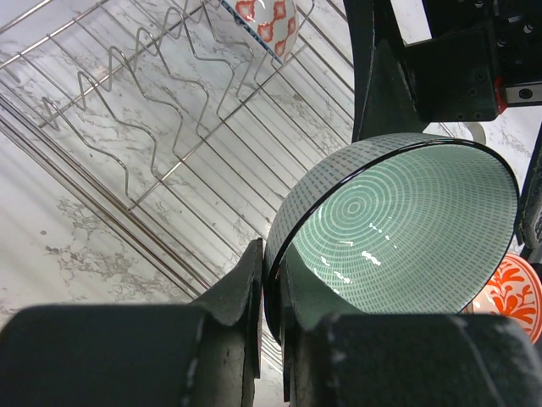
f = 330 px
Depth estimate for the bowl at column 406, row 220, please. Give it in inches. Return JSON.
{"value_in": 6.7}
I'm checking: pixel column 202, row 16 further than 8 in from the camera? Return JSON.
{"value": true}
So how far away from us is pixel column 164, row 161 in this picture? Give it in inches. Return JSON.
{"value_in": 13.7}
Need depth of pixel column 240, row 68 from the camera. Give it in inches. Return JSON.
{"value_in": 15.3}
